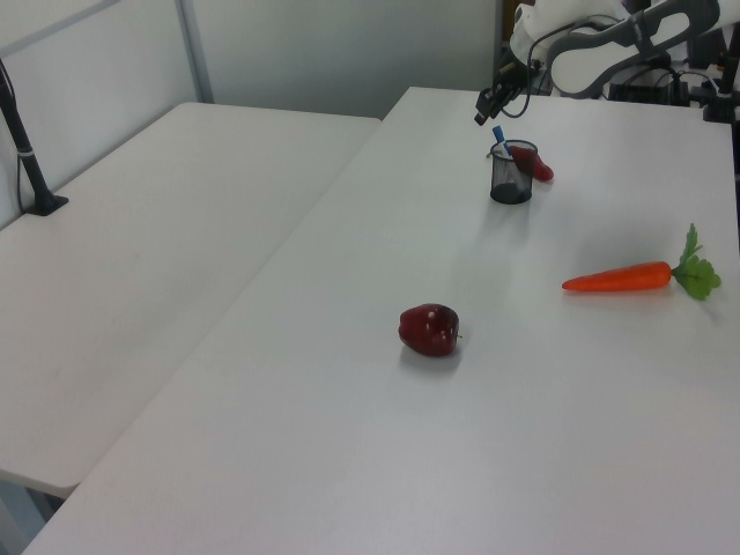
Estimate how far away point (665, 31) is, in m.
0.97
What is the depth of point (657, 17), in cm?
96.6
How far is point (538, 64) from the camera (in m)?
1.19
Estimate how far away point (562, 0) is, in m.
1.09
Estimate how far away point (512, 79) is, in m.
1.24
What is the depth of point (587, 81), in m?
1.06
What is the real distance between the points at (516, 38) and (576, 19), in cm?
11.3
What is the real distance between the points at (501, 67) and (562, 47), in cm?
20.0
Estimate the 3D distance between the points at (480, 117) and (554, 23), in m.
0.26
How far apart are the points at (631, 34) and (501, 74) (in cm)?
29.4
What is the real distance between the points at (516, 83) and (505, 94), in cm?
4.2
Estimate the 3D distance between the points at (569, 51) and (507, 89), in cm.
23.2
